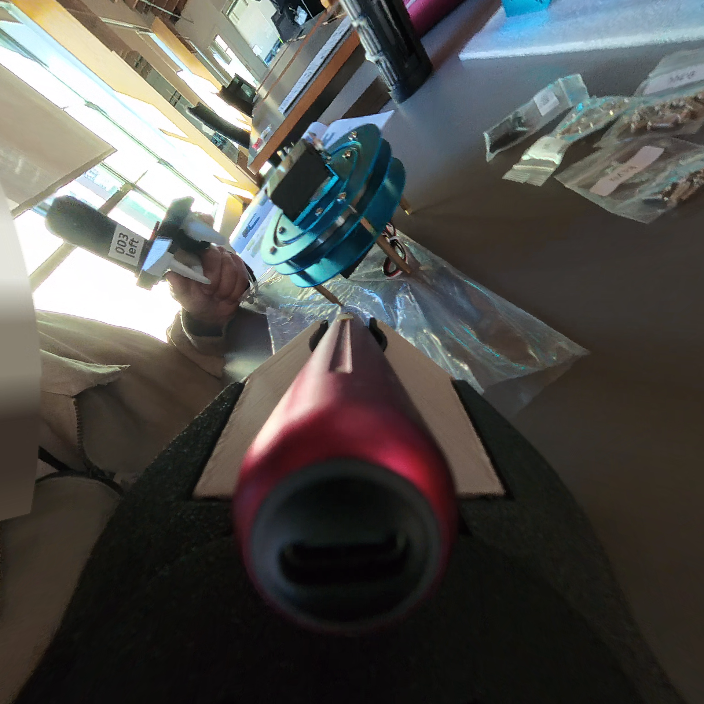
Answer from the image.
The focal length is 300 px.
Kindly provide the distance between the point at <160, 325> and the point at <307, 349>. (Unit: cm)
280.3 centimetres
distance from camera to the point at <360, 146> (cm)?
18.7 centimetres
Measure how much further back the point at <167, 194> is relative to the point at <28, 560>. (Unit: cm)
336.5 centimetres
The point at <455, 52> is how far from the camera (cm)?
33.6 centimetres
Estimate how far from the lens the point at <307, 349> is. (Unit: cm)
10.9 centimetres
